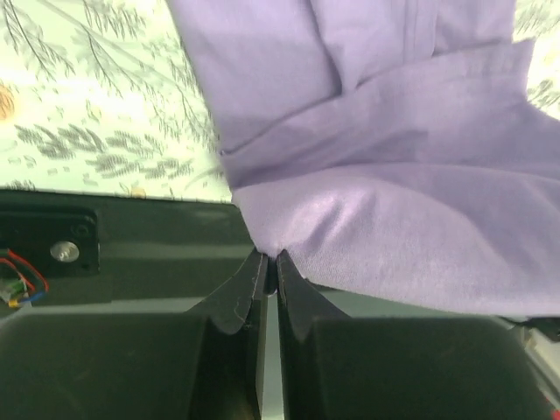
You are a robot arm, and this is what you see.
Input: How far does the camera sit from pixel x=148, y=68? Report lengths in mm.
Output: 205 mm
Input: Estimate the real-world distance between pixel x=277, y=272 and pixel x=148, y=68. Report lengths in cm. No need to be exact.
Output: 16 cm
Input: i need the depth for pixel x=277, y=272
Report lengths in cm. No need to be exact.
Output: 11 cm
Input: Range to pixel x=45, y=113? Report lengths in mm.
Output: 205 mm
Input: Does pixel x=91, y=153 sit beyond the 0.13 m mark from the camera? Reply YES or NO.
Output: YES
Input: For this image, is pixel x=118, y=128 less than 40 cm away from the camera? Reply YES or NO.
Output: YES
